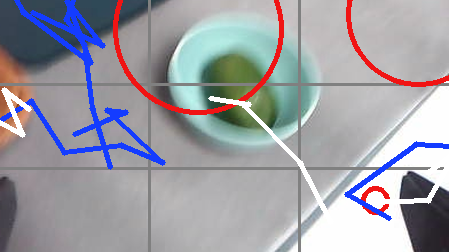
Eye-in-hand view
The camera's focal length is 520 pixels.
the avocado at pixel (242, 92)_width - 2.2 inches
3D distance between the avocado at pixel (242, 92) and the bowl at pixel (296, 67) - 2.2 inches
